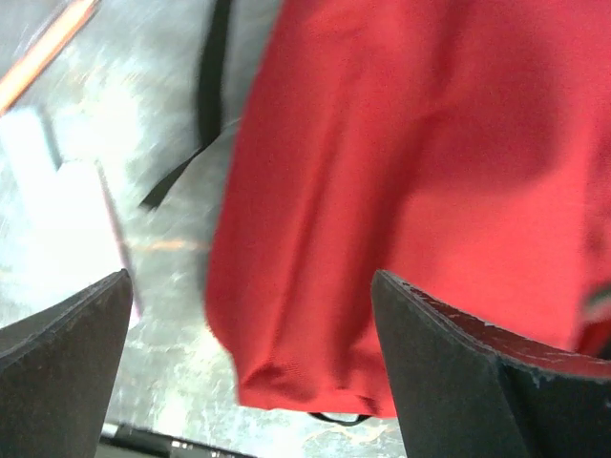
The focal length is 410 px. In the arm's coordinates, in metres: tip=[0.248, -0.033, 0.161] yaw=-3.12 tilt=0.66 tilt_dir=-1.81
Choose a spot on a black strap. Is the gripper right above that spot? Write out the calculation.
Black strap: at (215, 48)
Going straight down, the gripper lands at: (211, 206)
Gap right in the image ≈ 0.005 m
Gap up in the image ≈ 0.104 m
Image right, in the arm's axes = (cos(yaw), sin(yaw)) = (cos(-3.12), sin(-3.12)) = (-1.000, -0.022)
Image up, in the arm's axes = (-sin(yaw), cos(yaw)) = (0.022, -1.000)
Move = gap right × image right + gap up × image up = 0.005 × (-1.000, -0.022) + 0.104 × (0.022, -1.000) = (-0.003, -0.104) m
Target = tip + move = (0.248, -0.033) + (-0.003, -0.104) = (0.245, -0.137) m
Distance to move = √((-0.003)² + (-0.104)²) = 0.104 m
Lined up (within 0.02 m)? 0.104 ≥ 0.02, so no
